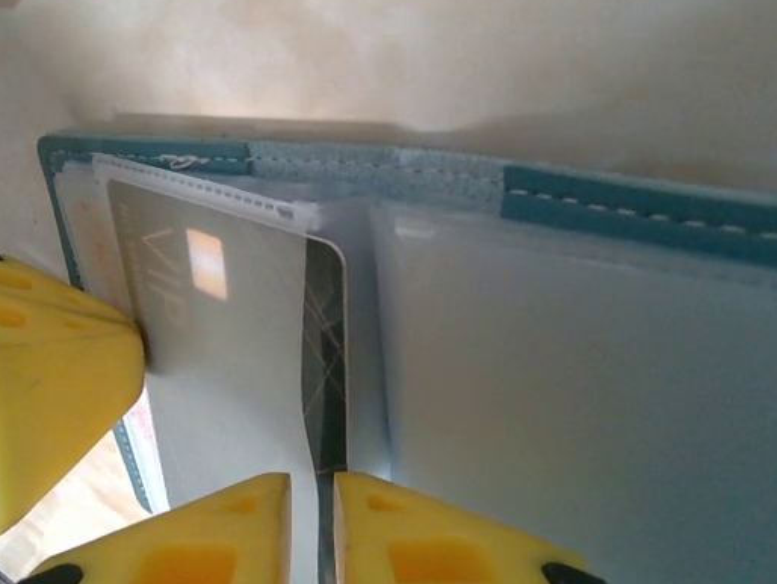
Prompt: Work out how the tool tip must move in its own frame to touch the black card at pixel (324, 345).
Response: 0.1 centimetres to the right; 2.5 centimetres up; 0.7 centimetres forward.

Prompt: how far is the pale card at pixel (227, 362) off the gripper centerline, left or right?
Response: 1.5 centimetres to the left.

Prompt: In the direction the fingers point, how far is the pale card at pixel (227, 362) ahead of the jaws?
Response: 2.0 centimetres.

Prompt: gripper cam: up or down to line up with the pale card at pixel (227, 362)?
Response: Up.

